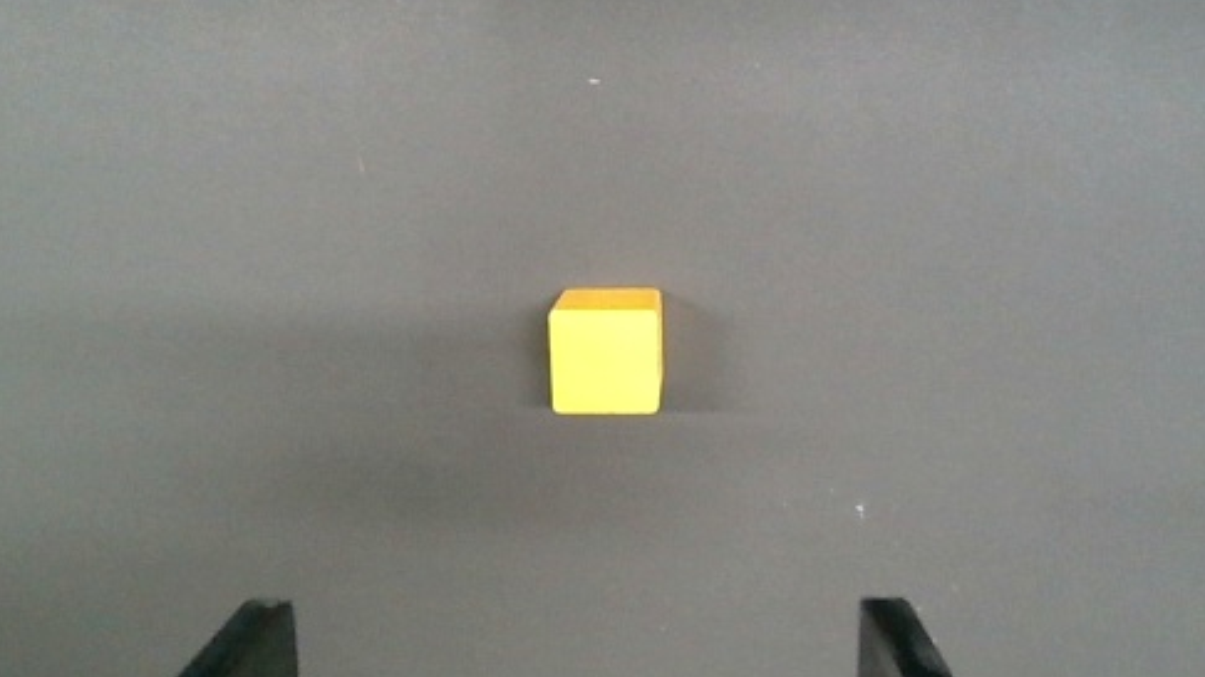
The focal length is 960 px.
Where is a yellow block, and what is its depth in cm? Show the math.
Location: (606, 333)
Edge pixels: (551, 350), (660, 350)
Apparent span = 660 − 551 = 109 px
Physical span ≈ 5.0 cm
Depth = focal length × physical span ÷ apparent span = 960 × 5.0 ÷ 109 = 44.0 cm
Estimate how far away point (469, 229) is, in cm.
48.3
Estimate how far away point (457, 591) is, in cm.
52.5
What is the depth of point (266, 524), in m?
0.524
